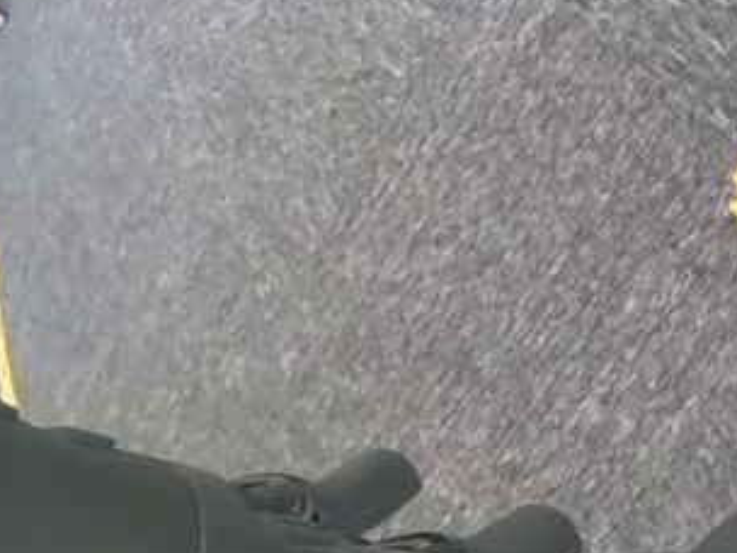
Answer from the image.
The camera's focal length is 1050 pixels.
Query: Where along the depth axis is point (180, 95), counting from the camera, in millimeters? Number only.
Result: 1541
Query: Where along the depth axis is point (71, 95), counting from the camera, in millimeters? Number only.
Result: 1944
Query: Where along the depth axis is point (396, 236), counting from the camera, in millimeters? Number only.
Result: 1032
